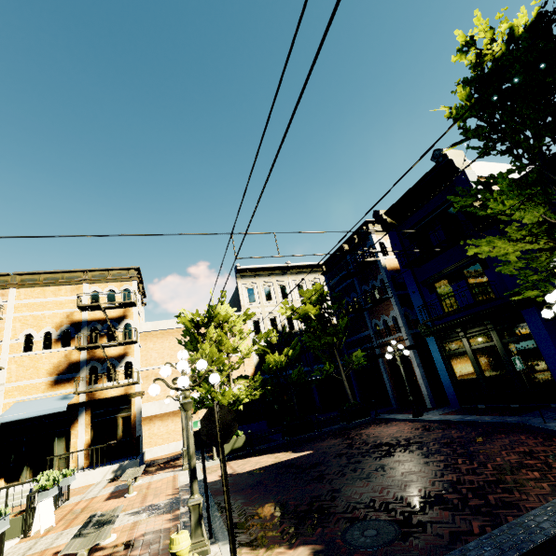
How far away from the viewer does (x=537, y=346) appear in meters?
11.5

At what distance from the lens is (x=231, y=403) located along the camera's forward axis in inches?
592

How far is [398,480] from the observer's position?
736 centimetres

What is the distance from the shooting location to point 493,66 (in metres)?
8.16

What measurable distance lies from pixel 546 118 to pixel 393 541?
34.9ft

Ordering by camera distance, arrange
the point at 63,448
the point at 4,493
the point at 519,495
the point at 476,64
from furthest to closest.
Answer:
the point at 63,448
the point at 4,493
the point at 476,64
the point at 519,495

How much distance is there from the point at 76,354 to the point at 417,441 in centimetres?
1912

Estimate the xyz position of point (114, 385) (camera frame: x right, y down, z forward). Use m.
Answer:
(-9.48, 6.25, 17.11)

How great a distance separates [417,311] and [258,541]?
13963mm

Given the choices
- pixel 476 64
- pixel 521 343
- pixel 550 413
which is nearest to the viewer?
pixel 476 64

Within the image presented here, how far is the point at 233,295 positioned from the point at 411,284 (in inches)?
817

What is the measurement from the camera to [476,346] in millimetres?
13779

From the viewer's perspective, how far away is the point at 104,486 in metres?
13.0

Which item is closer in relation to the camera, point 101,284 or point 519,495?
point 519,495

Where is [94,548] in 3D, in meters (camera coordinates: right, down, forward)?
(-4.14, 6.10, 6.66)

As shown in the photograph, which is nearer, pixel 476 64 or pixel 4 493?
pixel 476 64

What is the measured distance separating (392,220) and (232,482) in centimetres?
1557

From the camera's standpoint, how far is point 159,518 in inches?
305

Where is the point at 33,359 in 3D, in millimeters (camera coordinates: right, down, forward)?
(-14610, 4887, 17555)

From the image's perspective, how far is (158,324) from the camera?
22568mm

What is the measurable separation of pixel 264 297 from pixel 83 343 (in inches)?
573

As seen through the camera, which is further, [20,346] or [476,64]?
[20,346]

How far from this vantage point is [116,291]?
805 inches
